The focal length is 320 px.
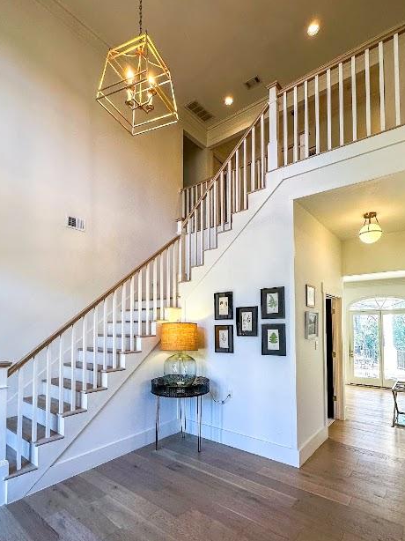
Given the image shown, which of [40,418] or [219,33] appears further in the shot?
[219,33]

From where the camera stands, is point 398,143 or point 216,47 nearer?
point 398,143

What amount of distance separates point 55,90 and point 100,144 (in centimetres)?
94

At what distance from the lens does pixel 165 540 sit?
2427mm

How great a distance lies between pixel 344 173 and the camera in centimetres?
344

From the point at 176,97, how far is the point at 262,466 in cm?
664

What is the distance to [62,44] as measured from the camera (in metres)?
4.82

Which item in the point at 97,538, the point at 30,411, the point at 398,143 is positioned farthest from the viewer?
the point at 30,411

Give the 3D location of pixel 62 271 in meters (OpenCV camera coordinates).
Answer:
(-1.97, 0.01, 4.57)

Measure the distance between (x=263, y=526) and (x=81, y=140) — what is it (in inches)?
205

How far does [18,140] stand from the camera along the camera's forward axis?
416 cm

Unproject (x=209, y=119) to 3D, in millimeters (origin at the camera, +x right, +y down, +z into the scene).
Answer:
(176, -3556, 7560)

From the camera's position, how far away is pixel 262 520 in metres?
2.65

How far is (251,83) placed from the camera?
6419 millimetres

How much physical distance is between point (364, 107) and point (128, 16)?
452 centimetres

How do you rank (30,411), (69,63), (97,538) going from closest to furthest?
(97,538)
(30,411)
(69,63)

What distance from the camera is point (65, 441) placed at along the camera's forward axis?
3.28 meters

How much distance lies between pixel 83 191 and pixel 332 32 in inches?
192

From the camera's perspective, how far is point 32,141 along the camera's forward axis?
4307 mm

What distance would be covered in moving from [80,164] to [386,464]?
5.57 metres

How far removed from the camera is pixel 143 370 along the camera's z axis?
4125 millimetres

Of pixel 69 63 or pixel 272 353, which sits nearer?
pixel 272 353

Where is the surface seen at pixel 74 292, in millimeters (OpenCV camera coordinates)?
(-1846, 320, 4691)
